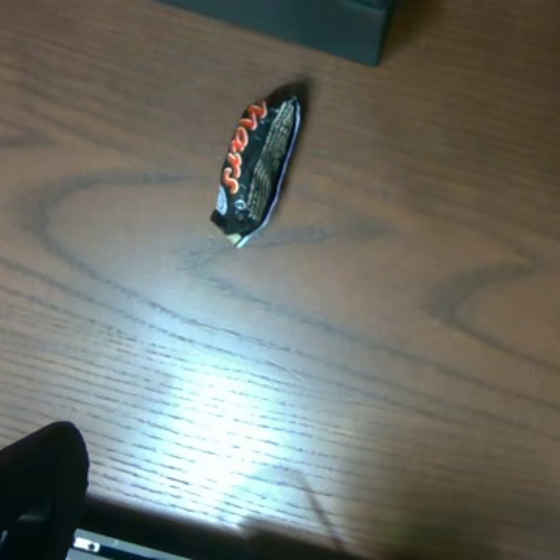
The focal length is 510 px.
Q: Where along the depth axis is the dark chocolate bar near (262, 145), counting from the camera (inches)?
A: about 9.7 inches
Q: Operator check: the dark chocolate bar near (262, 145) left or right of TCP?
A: left
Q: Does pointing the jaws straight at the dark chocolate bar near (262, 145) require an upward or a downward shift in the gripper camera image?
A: up
